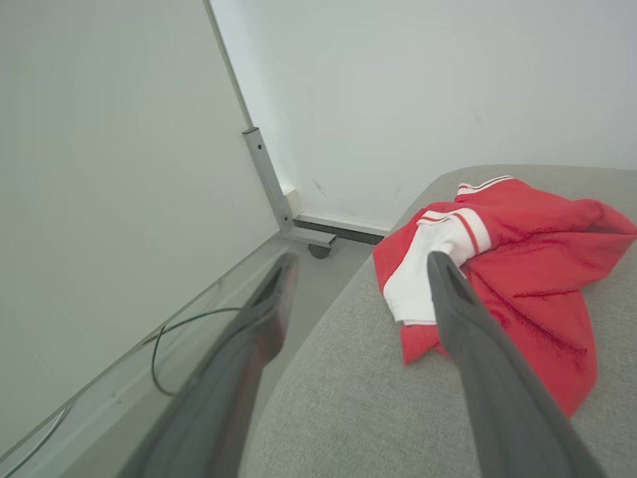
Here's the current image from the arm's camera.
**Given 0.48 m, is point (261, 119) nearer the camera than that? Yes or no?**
no

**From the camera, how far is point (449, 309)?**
0.081 m

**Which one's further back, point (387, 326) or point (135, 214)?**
point (135, 214)

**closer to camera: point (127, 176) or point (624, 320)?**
point (624, 320)

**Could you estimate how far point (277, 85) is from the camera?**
0.850 m

